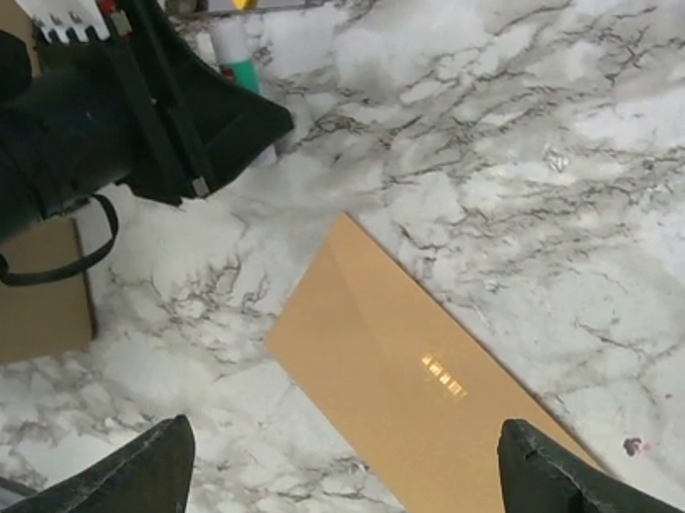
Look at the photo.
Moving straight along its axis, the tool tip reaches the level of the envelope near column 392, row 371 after 0.157 m.
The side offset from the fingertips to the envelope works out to 0.020 m right.
